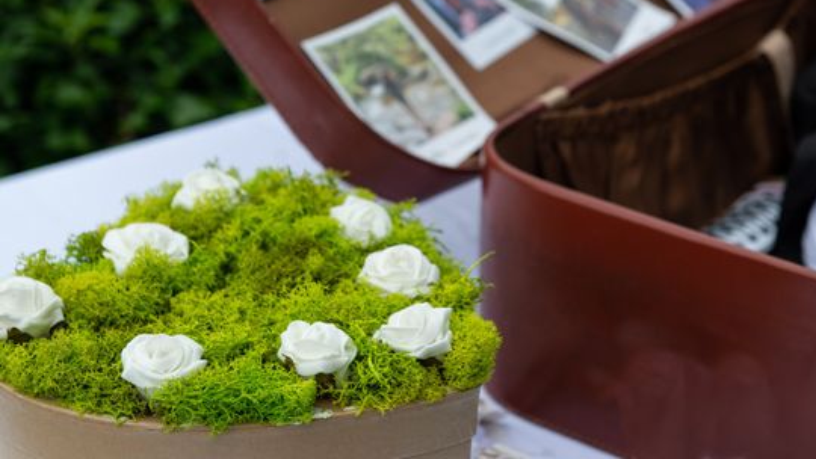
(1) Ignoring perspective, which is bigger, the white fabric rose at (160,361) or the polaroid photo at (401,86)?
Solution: The polaroid photo.
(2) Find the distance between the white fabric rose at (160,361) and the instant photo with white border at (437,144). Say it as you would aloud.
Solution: Thirty-five centimetres.
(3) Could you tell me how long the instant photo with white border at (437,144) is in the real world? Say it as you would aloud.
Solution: Ten centimetres.
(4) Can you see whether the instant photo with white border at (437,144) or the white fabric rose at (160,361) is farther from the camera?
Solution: The instant photo with white border.
